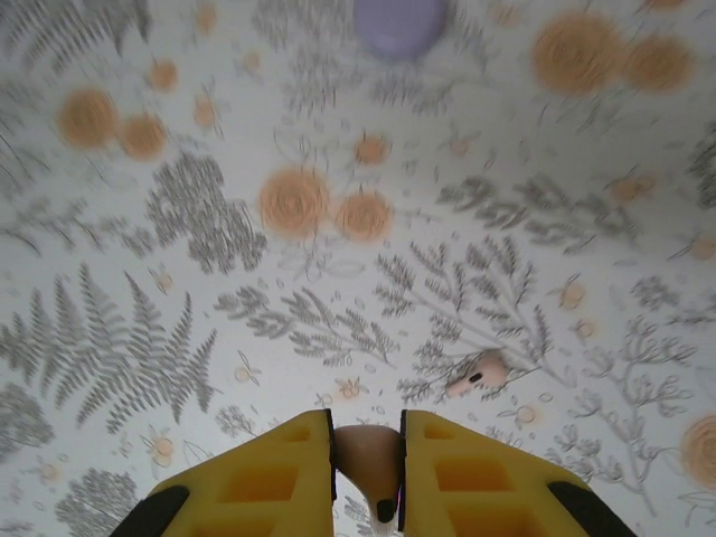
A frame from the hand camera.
depth check: the loose earbud seen at (x=479, y=375) beyond the gripped earbud seen at (x=368, y=461)? Yes or no?
Yes

Which of these is closer to the viewer: the point at (x=441, y=461) or the point at (x=646, y=440)?
point at (x=441, y=461)

Which is nearer to the camera, would you say: the point at (x=414, y=442) or the point at (x=258, y=56)?
point at (x=414, y=442)

Tell me the distance from the viewpoint to the point at (x=621, y=319). (Unit: centimetres)
22.6

